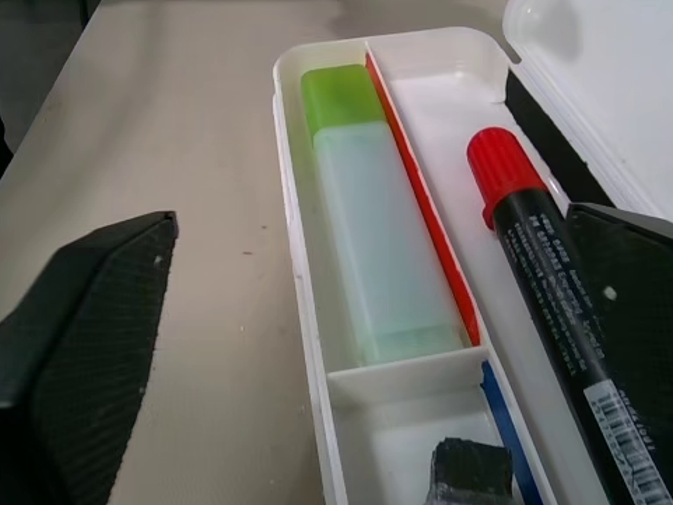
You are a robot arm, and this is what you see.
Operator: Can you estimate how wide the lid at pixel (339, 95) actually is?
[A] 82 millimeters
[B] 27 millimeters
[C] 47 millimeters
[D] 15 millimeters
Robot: B
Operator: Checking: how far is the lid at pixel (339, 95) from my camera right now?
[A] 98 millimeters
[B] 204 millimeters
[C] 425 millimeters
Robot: B
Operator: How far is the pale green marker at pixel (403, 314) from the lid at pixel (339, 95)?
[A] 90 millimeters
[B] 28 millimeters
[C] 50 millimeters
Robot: A
